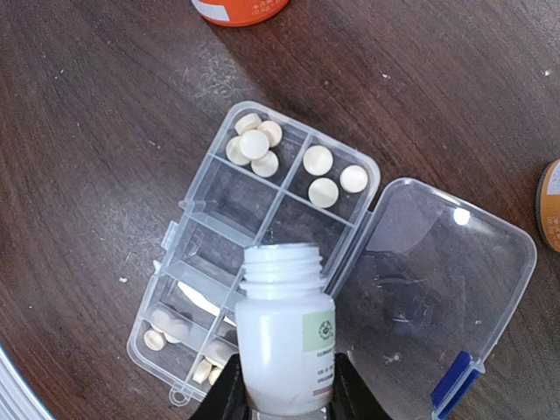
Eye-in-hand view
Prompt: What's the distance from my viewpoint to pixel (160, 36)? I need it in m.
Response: approximately 0.130 m

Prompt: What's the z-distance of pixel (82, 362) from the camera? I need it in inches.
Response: approximately 5.3 in

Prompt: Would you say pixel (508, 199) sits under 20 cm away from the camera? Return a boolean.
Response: true

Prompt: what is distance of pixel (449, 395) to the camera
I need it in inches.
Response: approximately 3.3 in

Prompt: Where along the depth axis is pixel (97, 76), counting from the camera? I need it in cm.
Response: approximately 13.2 cm

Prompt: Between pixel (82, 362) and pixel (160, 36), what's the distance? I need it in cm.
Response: approximately 19.4 cm

